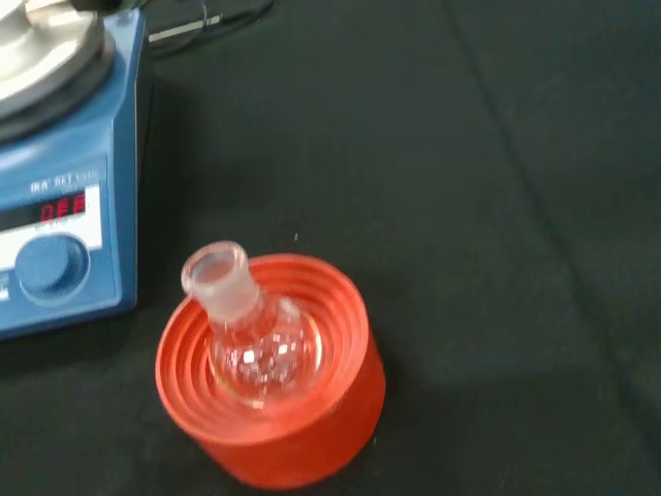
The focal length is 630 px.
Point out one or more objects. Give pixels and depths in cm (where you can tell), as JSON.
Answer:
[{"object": "red ribbed ring stand", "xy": [278, 429]}, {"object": "blue hotplate stirrer", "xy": [56, 196], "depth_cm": 36.5}, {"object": "small clear round-bottom flask", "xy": [250, 340]}]

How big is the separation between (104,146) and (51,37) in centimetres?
8.9

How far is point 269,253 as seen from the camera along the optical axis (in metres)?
0.37

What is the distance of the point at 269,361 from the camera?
27.0 centimetres

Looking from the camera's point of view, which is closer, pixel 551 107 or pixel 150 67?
pixel 551 107

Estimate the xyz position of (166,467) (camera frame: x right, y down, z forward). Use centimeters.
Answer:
(-7.8, 10.2, 29.6)

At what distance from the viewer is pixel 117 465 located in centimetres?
30.2

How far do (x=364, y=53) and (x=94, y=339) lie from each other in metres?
0.29

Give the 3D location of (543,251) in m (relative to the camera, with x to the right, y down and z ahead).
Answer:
(0.111, 0.001, 0.334)

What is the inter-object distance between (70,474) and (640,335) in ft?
0.90

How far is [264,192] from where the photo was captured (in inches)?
15.96

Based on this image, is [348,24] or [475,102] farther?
[348,24]

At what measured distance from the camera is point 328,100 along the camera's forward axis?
45.6 centimetres

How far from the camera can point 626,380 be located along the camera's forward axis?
0.919ft

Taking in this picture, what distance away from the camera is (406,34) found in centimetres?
49.0

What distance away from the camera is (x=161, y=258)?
0.39 m

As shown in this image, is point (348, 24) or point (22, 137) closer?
point (22, 137)

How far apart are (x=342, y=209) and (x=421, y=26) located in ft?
0.64
